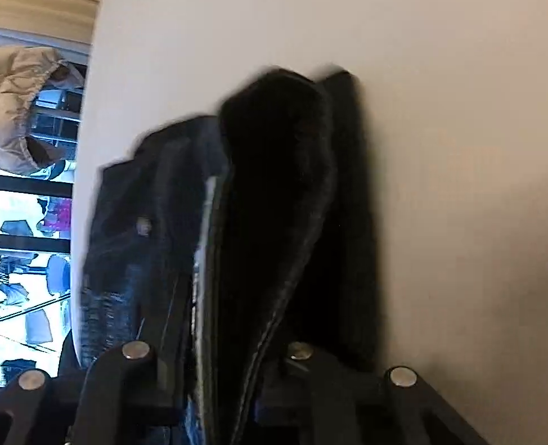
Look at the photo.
Find how much deeper the spot at (37, 22) is than the spot at (261, 385) in this image. Use metres.
Answer: 1.057m
Which object, the spot at (319, 123) or the spot at (70, 103), has more distance to the camera?
Answer: the spot at (70, 103)
How far back from the lens is the spot at (243, 264) in metres?
Answer: 0.099m
Please report the distance between the lens and the spot at (331, 67). Use metres.
Answer: 0.143m
